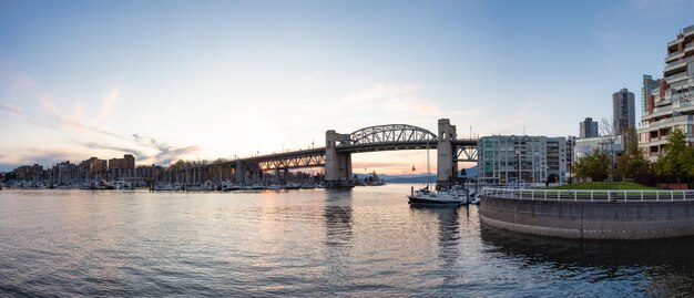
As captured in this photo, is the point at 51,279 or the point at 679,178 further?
the point at 679,178

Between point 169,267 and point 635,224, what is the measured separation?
3375 cm

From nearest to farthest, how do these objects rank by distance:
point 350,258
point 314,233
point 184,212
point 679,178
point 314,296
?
point 314,296
point 350,258
point 314,233
point 679,178
point 184,212

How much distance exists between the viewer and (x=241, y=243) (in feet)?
129

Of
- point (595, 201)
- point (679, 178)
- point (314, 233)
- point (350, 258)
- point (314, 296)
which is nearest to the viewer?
point (314, 296)

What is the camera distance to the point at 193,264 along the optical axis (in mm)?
30078

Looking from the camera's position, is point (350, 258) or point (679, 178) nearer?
point (350, 258)

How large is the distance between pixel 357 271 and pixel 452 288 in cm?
587

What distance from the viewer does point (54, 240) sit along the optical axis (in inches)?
1597

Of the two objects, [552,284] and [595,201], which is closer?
[552,284]

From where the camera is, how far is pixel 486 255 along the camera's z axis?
106ft

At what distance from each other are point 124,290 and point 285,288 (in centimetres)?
795

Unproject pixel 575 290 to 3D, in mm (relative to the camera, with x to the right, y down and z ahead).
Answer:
(10955, 6791, 23062)

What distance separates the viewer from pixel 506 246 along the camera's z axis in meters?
35.5

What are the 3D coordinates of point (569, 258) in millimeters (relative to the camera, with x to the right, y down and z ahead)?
(14132, 6978, 30641)

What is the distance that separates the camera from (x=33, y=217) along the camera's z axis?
205 feet

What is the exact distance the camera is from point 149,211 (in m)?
75.4

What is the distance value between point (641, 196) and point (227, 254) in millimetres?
31750

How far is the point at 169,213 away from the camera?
2781 inches

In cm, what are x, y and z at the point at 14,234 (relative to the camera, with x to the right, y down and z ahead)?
(-3111, 800, 4516)

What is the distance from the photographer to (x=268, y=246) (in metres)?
36.9

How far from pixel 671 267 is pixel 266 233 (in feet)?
104

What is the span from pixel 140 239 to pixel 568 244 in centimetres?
3461
